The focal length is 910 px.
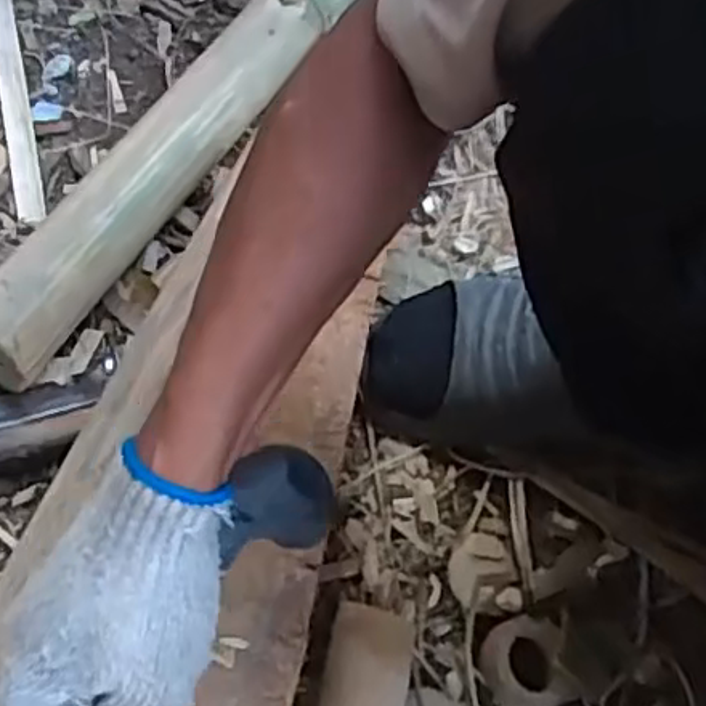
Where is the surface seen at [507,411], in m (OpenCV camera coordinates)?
(0.092, 0.032, 0.608)

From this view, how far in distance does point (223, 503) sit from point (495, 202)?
0.402m

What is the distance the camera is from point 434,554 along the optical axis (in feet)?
1.937

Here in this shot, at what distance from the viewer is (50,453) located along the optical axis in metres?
0.549

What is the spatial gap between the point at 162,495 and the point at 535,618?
0.932 ft

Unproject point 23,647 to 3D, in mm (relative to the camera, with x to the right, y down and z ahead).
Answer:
(-133, 116, 369)

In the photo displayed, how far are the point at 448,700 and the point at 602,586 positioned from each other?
0.120 metres

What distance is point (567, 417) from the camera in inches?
24.36

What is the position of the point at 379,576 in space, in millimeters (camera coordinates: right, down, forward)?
(11, 128, 575)

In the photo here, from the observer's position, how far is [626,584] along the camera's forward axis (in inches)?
24.12

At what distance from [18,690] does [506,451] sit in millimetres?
352

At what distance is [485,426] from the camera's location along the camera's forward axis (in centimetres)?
61.4

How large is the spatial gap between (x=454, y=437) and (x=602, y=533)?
0.342ft

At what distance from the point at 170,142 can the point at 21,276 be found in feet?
0.467

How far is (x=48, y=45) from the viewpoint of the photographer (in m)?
0.695

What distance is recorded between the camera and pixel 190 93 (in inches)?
24.66

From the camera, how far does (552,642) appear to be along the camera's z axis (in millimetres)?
567

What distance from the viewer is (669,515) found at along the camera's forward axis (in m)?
0.640
